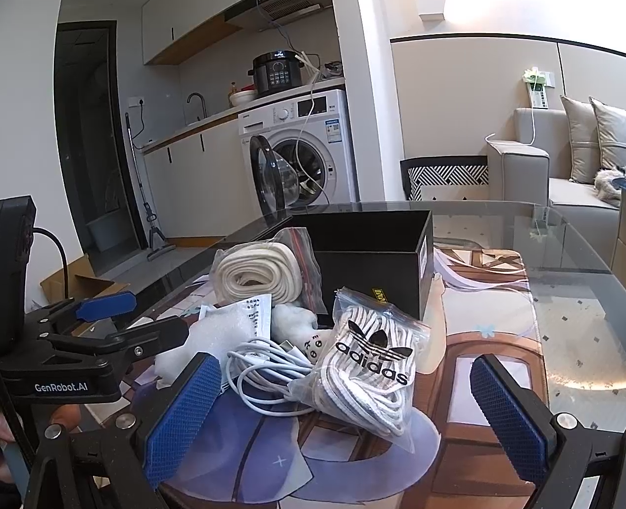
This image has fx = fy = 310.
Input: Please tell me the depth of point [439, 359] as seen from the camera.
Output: Roughly 20.4 centimeters.
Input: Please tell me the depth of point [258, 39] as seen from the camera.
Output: Roughly 184.4 centimeters.
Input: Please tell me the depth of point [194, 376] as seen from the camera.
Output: Roughly 8.8 centimeters.
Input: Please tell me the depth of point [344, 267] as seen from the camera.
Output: Roughly 24.4 centimeters.
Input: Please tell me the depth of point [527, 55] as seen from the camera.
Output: Roughly 112.6 centimeters.
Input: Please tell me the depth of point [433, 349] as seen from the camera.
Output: Roughly 21.6 centimeters.
